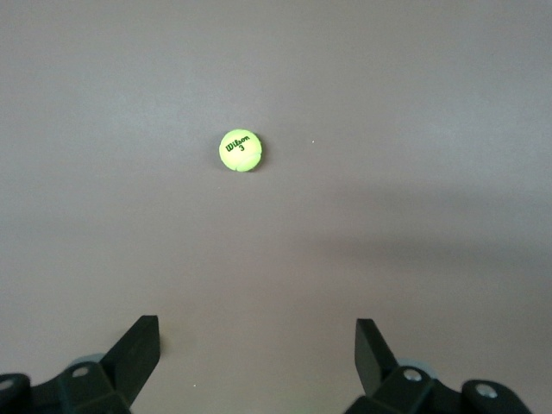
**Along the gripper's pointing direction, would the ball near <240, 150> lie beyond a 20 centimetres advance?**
Yes

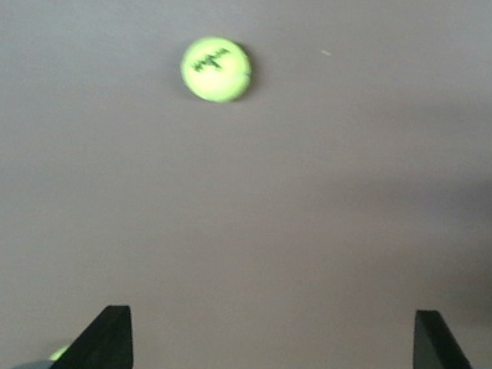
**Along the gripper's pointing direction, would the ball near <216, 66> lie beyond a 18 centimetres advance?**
Yes

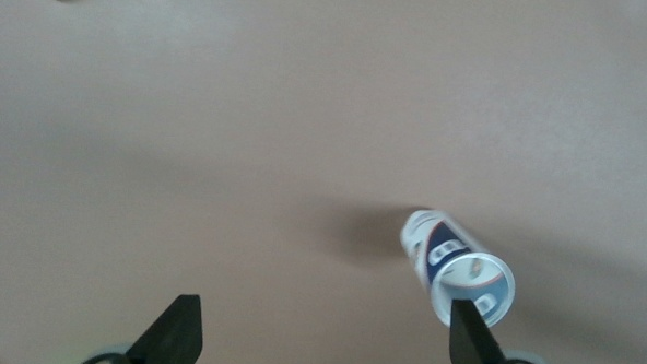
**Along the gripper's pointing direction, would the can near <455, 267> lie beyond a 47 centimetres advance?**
No

